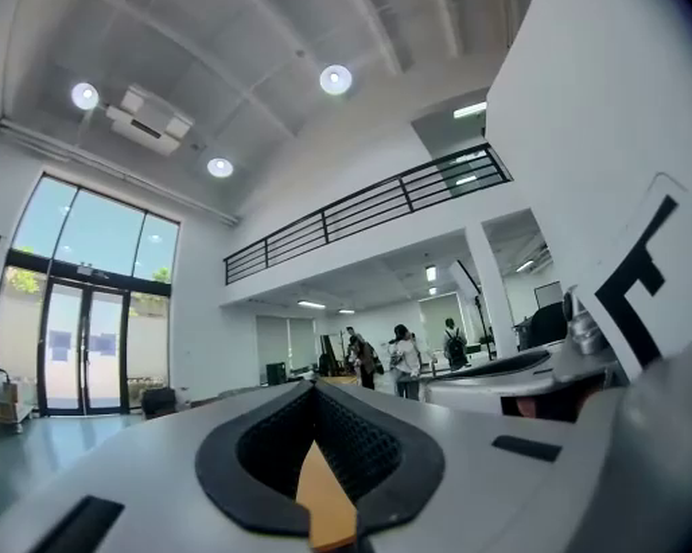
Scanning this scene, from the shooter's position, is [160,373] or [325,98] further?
[325,98]

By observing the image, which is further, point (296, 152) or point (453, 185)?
point (296, 152)

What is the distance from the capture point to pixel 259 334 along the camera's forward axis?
16.941 ft

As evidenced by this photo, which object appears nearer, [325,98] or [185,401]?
[185,401]

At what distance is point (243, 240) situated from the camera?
453.8 centimetres

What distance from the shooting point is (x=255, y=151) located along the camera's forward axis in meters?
4.189

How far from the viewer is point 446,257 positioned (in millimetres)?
3938

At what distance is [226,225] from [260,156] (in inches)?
80.04

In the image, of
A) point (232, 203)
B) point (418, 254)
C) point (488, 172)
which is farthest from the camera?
point (232, 203)

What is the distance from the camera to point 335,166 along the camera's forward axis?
12.161 feet

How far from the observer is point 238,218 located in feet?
15.551

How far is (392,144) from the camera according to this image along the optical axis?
10.916ft

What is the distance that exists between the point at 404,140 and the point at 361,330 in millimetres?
5983

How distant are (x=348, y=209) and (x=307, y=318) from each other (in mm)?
5059

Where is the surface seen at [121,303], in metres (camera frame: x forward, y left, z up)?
(2.362, 4.036, -0.447)

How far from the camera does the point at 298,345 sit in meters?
6.514

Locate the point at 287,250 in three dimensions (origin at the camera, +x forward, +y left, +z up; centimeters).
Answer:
(369.5, 108.8, 48.9)

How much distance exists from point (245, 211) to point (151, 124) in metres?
2.889

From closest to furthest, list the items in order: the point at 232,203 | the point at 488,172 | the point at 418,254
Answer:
1. the point at 488,172
2. the point at 418,254
3. the point at 232,203

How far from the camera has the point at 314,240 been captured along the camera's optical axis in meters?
3.515

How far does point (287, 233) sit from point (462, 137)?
4.472 m

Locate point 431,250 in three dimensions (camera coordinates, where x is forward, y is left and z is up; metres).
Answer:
(3.540, -1.507, 0.452)

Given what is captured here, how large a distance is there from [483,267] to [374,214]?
5.593 ft
